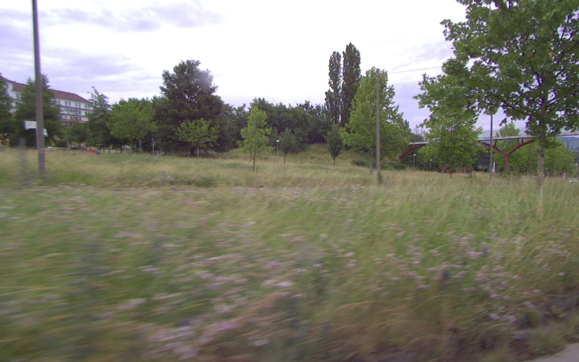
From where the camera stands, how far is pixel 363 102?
37.9m

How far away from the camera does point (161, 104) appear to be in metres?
52.8

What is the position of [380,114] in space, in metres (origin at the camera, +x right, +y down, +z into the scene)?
(9.17, -6.48, 37.36)

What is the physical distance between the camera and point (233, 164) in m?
33.4

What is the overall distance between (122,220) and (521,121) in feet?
42.0

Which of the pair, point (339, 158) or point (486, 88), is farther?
point (339, 158)

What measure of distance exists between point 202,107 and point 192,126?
3.06 m

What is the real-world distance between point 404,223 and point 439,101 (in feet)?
36.8

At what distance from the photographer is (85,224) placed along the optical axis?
10.5 feet

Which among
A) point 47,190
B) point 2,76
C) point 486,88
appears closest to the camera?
point 47,190

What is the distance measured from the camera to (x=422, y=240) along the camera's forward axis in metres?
4.25

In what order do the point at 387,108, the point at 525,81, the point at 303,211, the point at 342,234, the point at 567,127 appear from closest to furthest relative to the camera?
the point at 342,234 → the point at 303,211 → the point at 525,81 → the point at 567,127 → the point at 387,108

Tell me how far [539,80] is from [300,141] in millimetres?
66852

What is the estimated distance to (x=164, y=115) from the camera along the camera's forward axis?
2177 inches

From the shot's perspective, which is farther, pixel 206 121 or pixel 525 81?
pixel 206 121

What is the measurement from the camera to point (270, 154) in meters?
65.8

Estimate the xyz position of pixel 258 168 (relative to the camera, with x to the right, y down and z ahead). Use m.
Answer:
(-2.81, -1.09, 33.05)

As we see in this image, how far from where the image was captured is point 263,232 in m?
4.09

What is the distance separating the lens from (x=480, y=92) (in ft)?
38.7

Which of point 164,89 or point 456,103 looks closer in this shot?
point 456,103

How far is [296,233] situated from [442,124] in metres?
52.2

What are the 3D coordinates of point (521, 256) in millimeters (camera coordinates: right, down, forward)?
(2400, 754, 3894)

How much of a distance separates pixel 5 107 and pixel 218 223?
57508mm
